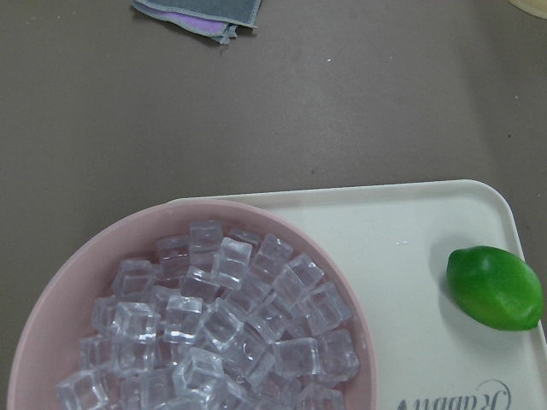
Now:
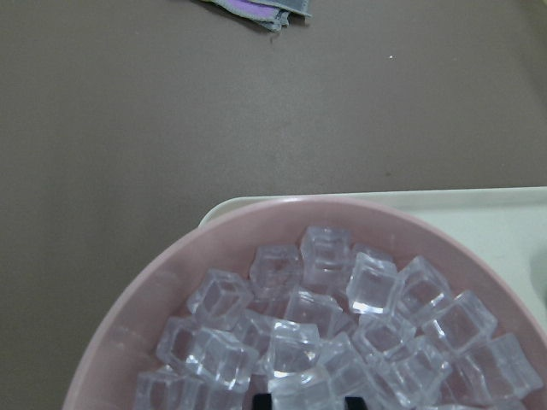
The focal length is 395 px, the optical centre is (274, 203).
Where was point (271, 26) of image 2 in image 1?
[220, 40]
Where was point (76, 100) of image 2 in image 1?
[57, 118]
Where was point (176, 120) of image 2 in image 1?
[135, 130]
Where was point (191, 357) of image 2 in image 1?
[114, 322]
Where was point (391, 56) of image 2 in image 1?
[329, 59]
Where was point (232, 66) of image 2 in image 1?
[184, 79]
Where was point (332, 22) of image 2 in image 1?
[278, 29]
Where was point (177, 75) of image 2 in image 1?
[138, 91]
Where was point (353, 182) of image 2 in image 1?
[280, 180]
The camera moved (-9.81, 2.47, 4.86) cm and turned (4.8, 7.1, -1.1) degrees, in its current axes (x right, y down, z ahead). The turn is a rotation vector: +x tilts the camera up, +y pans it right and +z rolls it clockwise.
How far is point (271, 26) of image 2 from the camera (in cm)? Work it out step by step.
Same point in image 1: (220, 40)
Lens distortion: small
With the camera's turn undone = (220, 40) rotated by (-4.8, -7.1, 1.1) degrees = (174, 73)
Disparity in x = 174 - 271 = -97 px
Pixels from centre = 174 - 274 = -100 px
Depth = (focal length * move right - pixels from centre * move ahead) / disparity = (395 * (-9.81) - (-100) * 4.86) / (-97) = (-3874.95 - (-486)) / (-97) = -3388.95 / (-97) = 34.9 cm
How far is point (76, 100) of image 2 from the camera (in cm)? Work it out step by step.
Same point in image 1: (57, 118)
Lens distortion: small
With the camera's turn undone = (57, 118) rotated by (-4.8, -7.1, 1.1) degrees = (-6, 142)
Disparity in x = -6 - 76 = -82 px
Pixels from centre = -6 - 274 = -280 px
Depth = (focal length * move right - pixels from centre * move ahead) / disparity = (395 * (-9.81) - (-280) * 4.86) / (-82) = (-3874.95 - (-1360.8)) / (-82) = -2514.15 / (-82) = 30.7 cm
